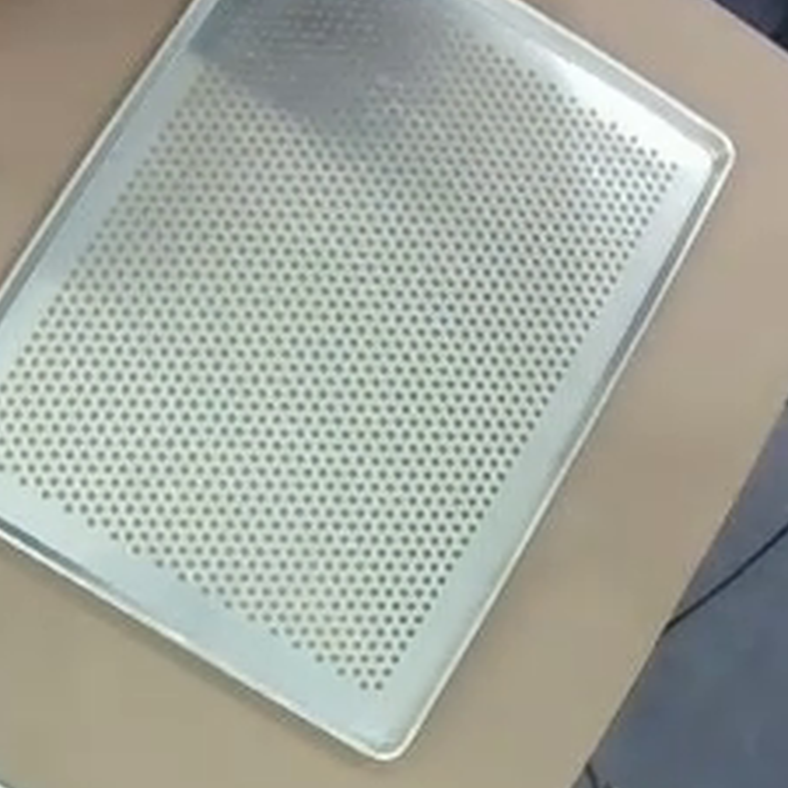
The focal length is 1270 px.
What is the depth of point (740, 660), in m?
1.589
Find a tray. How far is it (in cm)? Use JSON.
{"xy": [323, 309], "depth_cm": 66.9}
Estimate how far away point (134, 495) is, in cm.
66.2
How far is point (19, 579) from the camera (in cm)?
65.9
